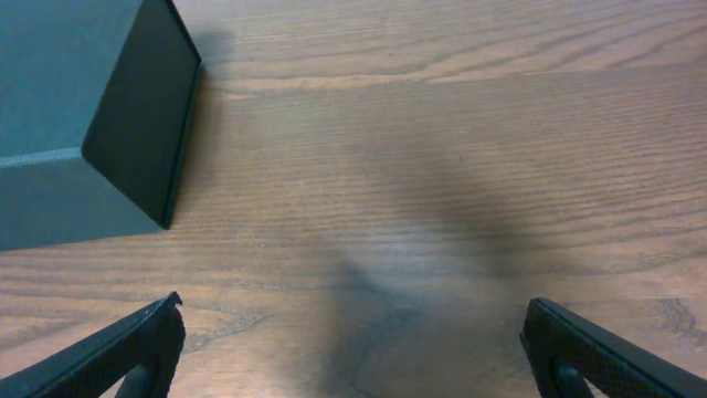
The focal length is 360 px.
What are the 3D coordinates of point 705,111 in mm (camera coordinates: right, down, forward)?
(248, -60, 249)

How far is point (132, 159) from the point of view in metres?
0.210

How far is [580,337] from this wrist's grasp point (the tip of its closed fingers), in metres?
0.053

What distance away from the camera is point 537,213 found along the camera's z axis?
0.716 feet

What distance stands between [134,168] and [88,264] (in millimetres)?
73

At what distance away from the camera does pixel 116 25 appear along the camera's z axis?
226 millimetres

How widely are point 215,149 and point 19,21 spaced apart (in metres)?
0.145

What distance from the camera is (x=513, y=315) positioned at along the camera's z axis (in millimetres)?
187

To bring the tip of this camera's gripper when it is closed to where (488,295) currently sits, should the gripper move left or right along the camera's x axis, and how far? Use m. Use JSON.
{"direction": "right", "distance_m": 0.076}

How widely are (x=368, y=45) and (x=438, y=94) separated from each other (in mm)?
88

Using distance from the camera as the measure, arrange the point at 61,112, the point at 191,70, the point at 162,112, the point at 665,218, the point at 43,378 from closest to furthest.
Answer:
the point at 43,378
the point at 61,112
the point at 665,218
the point at 162,112
the point at 191,70

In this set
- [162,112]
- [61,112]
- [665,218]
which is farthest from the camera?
[162,112]

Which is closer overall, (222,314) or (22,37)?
(222,314)

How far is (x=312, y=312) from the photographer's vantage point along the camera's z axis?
198mm

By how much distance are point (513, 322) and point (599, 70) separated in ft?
0.727

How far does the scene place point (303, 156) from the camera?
10.23 inches

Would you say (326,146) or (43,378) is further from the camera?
(326,146)

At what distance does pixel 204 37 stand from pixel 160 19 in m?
0.097

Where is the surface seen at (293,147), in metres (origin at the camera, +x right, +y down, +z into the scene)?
(-0.042, -0.037, 0.265)

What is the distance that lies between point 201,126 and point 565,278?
274 millimetres

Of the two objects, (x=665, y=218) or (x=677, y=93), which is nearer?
(x=665, y=218)

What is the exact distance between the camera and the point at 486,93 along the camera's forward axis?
0.278 m

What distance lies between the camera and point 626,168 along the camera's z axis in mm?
229

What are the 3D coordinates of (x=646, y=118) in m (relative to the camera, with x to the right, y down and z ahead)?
(0.209, -0.055, 0.250)

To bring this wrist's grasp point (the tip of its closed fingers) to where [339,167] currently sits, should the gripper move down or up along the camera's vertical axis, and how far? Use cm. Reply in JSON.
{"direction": "up", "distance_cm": 5.6}

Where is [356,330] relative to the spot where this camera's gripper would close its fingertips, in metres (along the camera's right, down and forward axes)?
(0.003, 0.036, 0.096)

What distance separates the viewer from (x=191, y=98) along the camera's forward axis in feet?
0.988
